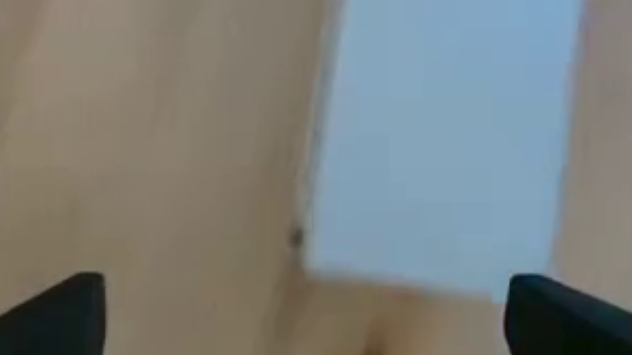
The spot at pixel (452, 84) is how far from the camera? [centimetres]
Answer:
Roughly 16.1 cm.
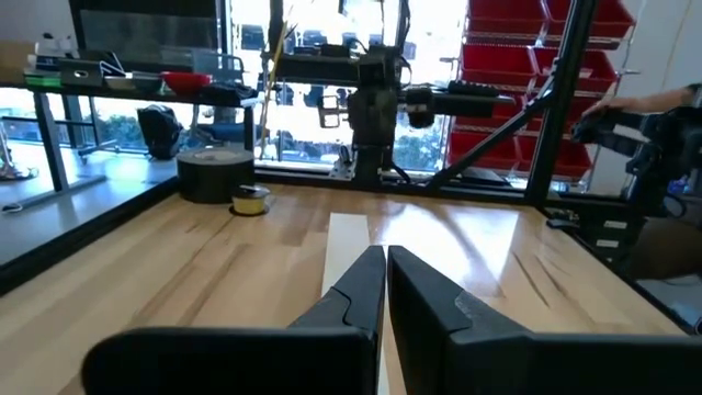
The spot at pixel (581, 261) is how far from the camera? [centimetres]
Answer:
Roughly 48.3 cm.
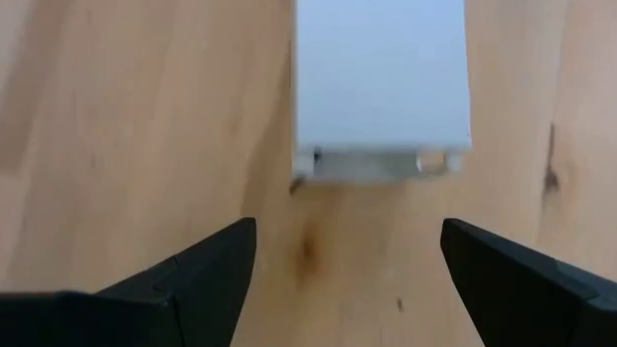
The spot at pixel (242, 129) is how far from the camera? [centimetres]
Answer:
Roughly 13.5 cm.
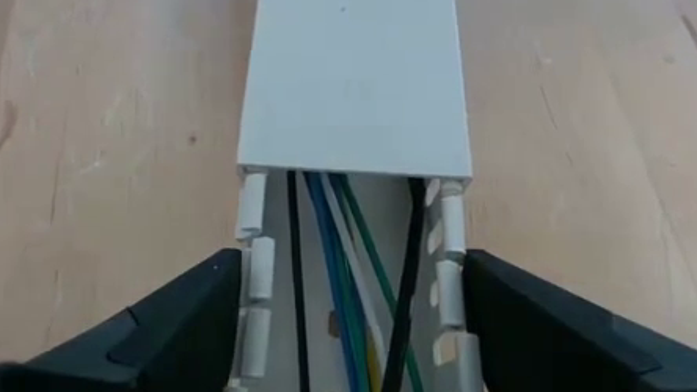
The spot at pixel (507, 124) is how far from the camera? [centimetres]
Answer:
Roughly 18.2 cm.
